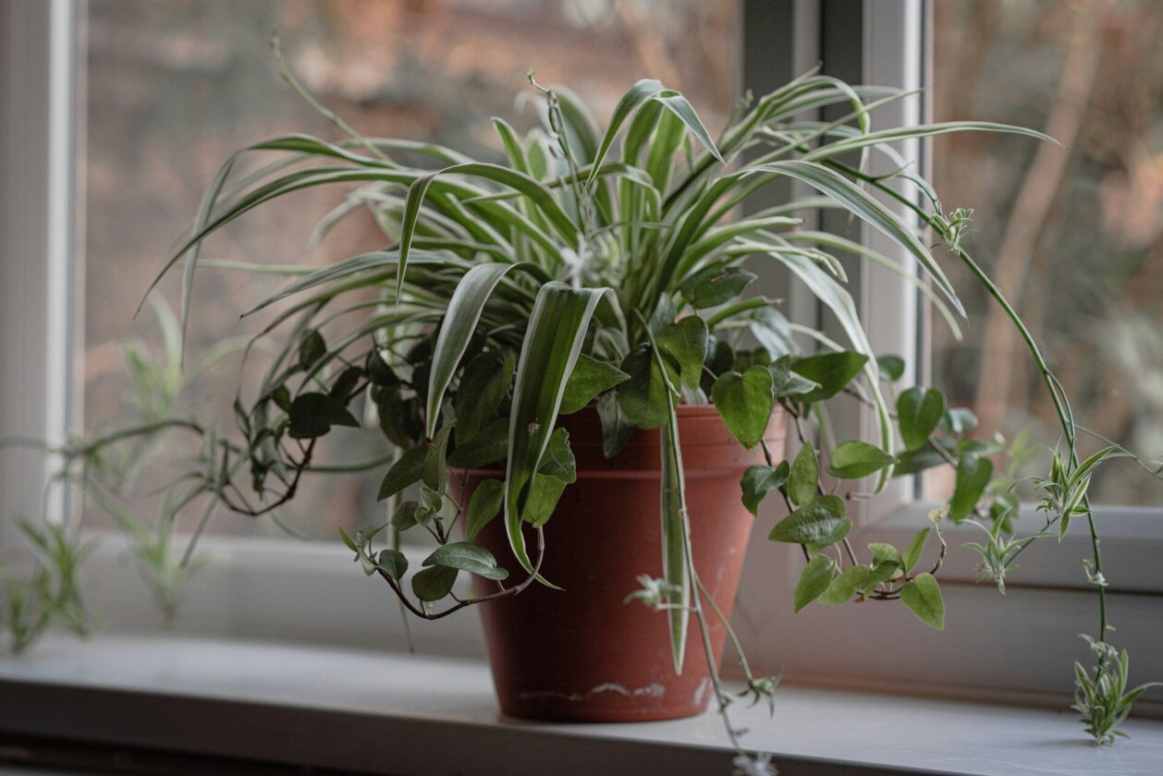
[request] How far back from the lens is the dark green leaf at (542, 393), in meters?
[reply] 0.727 m
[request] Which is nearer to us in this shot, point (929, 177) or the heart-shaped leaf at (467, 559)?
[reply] The heart-shaped leaf at (467, 559)
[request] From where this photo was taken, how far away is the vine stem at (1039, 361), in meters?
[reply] 0.734 m
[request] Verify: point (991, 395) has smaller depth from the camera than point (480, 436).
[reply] Nope
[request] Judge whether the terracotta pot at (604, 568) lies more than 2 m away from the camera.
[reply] Nope
